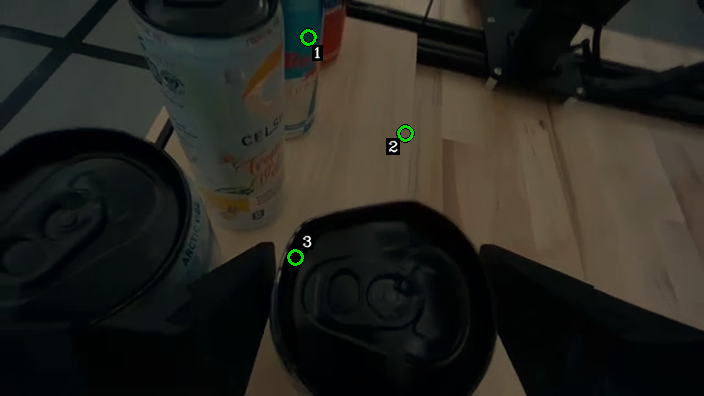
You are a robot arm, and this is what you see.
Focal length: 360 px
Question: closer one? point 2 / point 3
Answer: Point 3

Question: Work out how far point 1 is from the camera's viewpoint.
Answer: 225 mm

